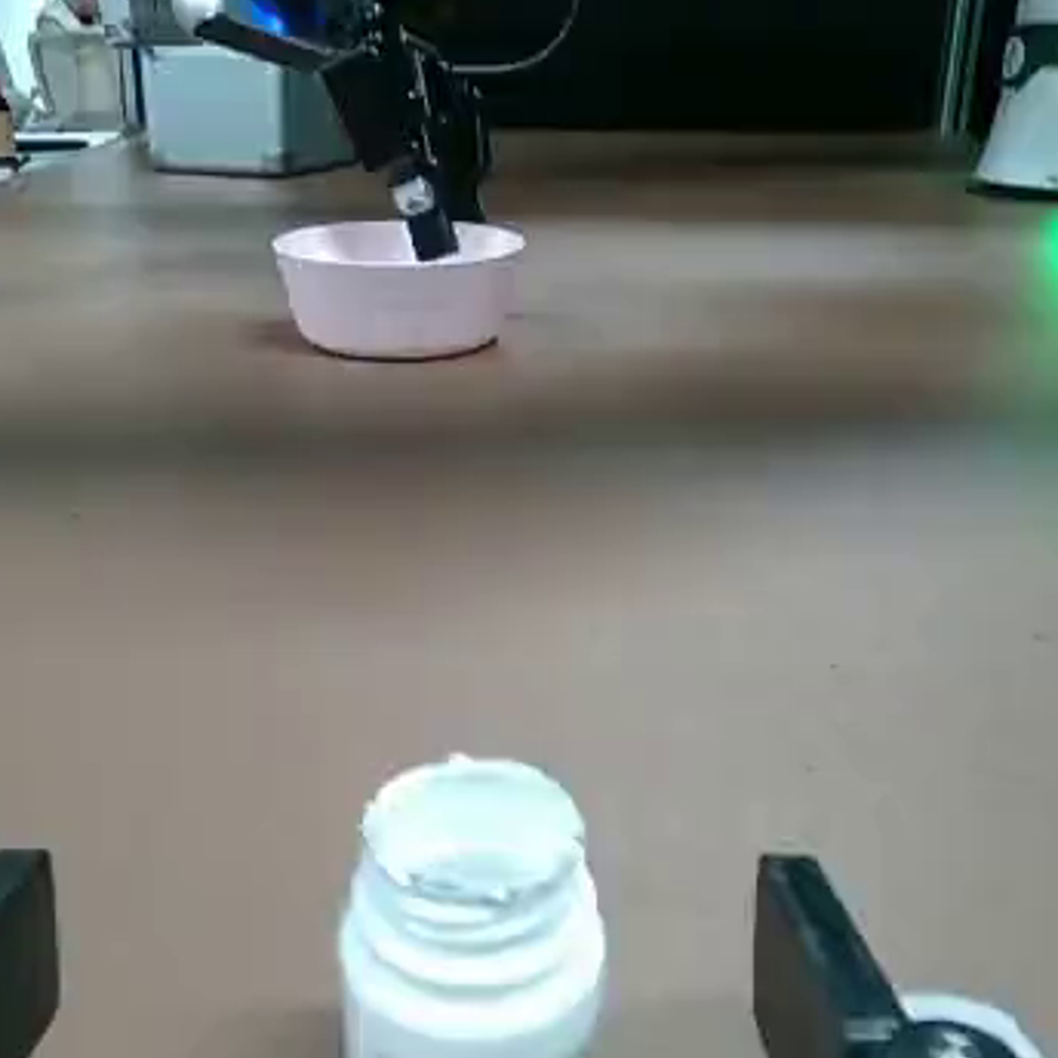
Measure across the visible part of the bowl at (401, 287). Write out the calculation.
Physical size ≈ 10.5 cm
Edge pixels: (284, 290), (512, 290)
Size in the image = 512 − 284 = 228 px
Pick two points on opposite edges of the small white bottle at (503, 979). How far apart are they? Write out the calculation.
Physical size ≈ 3.2 cm
Edge pixels: (342, 979), (604, 979)
Size in the image = 604 − 342 = 262 px
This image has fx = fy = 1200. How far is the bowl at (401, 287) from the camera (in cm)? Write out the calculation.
Distance = focal length × physical size / size in the image = 1200 × 10.5 / 228 = 55.3 cm
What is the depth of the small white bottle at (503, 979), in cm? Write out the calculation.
Distance = focal length × physical size / size in the image = 1200 × 3.2 / 262 = 14.7 cm
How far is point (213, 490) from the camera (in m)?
0.395
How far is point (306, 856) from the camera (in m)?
0.223
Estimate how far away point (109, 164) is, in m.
1.280
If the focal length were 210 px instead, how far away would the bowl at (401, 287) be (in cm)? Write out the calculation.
Distance = focal length × physical size / size in the image = 210 × 10.5 / 228 = 9.7 cm
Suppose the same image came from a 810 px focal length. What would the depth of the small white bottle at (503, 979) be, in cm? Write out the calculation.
Distance = focal length × physical size / size in the image = 810 × 3.2 / 262 = 9.9 cm
